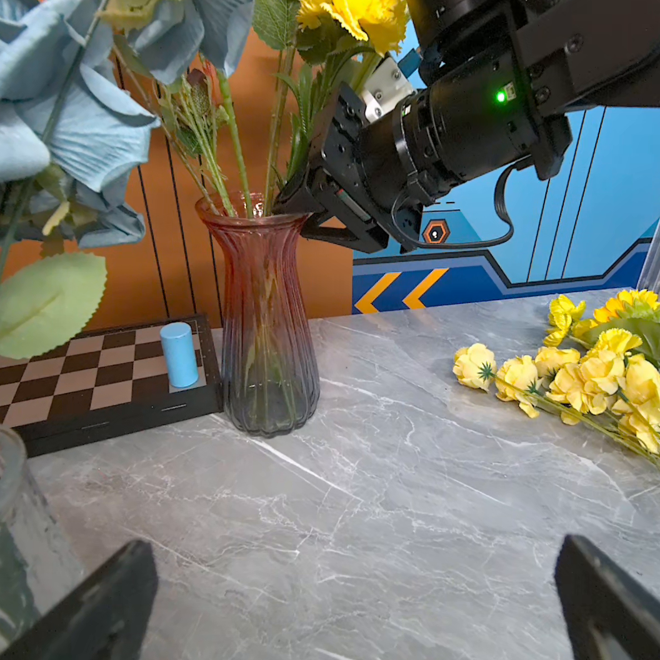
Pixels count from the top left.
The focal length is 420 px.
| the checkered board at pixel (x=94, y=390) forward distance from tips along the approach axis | 293mm. |
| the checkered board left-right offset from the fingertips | 271mm left. |
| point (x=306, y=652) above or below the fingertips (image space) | Below. |
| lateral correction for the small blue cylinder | 180mm left. |
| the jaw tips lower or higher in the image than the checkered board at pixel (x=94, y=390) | Lower. |
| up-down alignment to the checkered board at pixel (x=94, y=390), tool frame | 165mm down. |
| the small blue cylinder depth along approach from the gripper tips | 307mm. |
